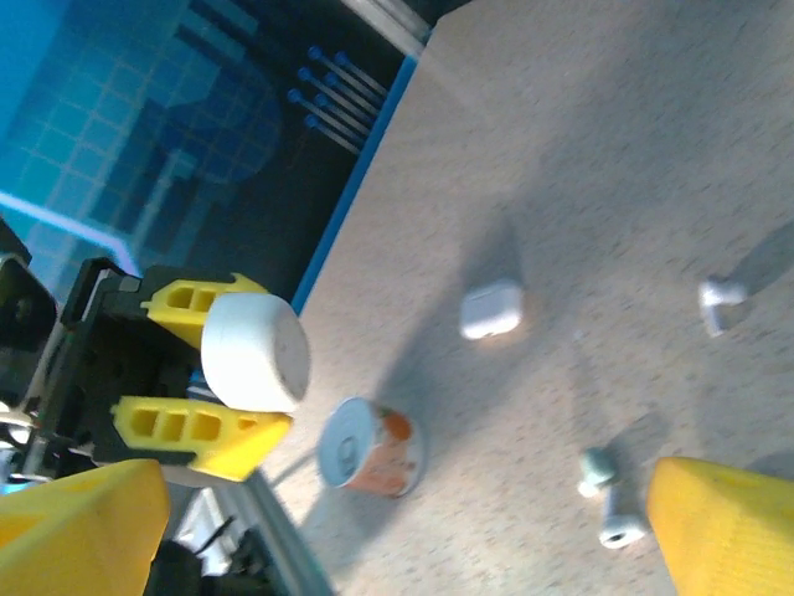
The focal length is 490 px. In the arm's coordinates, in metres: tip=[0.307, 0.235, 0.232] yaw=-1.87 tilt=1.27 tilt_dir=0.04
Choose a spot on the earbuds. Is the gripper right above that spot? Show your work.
Earbuds: pixel (620, 528)
Spot straight below the gripper: (778, 590)
Gap right in the image ≈ -0.057 m
Gap up in the image ≈ 0.034 m
Image right, in the arm's axes = (cos(yaw), sin(yaw)) = (cos(-1.87), sin(-1.87)) = (-0.295, -0.956)
Image up, in the arm's axes = (-sin(yaw), cos(yaw)) = (0.956, -0.295)
Move = gap right * image right + gap up * image up = -0.057 * (-0.295, -0.956) + 0.034 * (0.956, -0.295) = (0.049, 0.044) m
New position = tip + move = (0.307, 0.235) + (0.049, 0.044) = (0.356, 0.279) m
Length of the move = sqrt(0.049^2 + 0.044^2) = 0.066 m
Lined up (within 0.02 m)? 0.066 >= 0.02, so no
